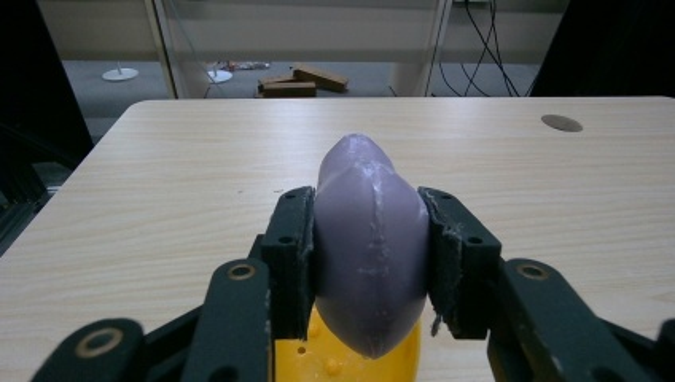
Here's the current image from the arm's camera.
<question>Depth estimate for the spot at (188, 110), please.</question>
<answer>0.430 metres</answer>
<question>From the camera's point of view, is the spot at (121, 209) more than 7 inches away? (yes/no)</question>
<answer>yes</answer>
